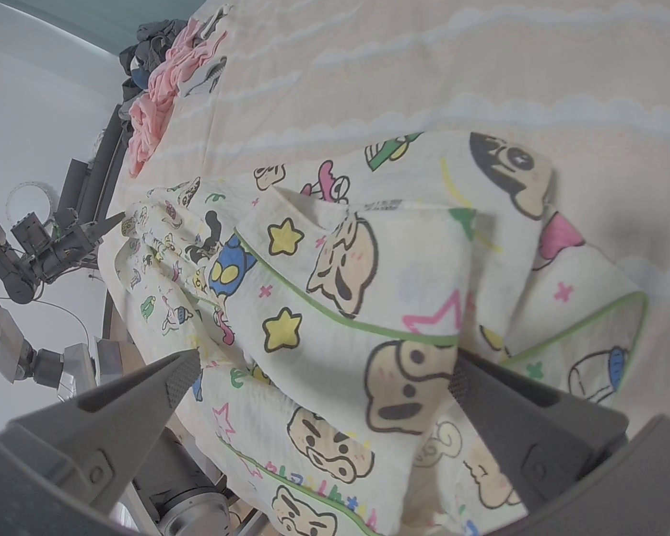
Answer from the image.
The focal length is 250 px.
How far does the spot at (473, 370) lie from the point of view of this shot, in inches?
Approximately 2.9 inches
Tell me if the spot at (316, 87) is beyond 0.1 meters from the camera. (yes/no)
Yes
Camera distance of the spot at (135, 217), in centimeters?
Approximately 35.9 centimeters
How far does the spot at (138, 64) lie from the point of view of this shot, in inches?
Approximately 17.6 inches
